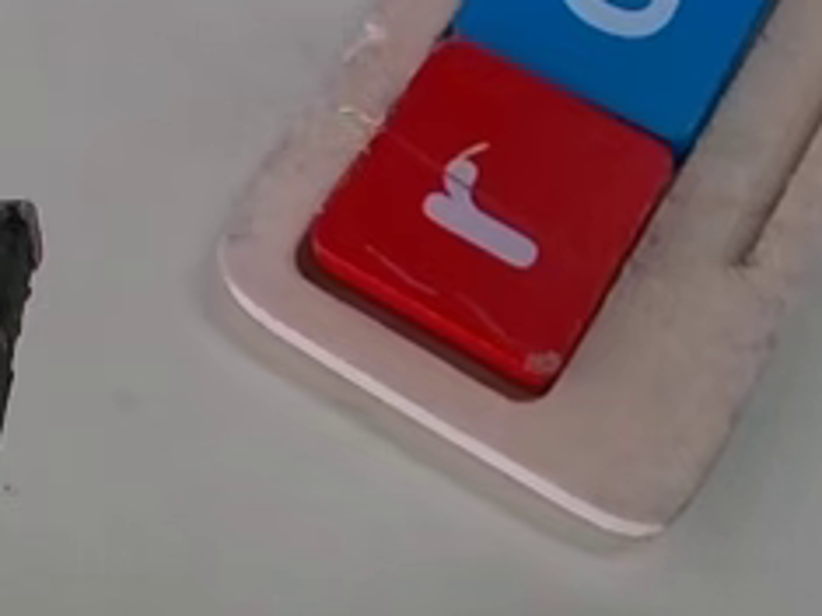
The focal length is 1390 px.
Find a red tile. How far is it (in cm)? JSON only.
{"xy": [498, 201], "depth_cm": 15.4}
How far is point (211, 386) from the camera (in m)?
0.154
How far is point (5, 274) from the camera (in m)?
0.098
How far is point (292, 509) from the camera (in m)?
0.148
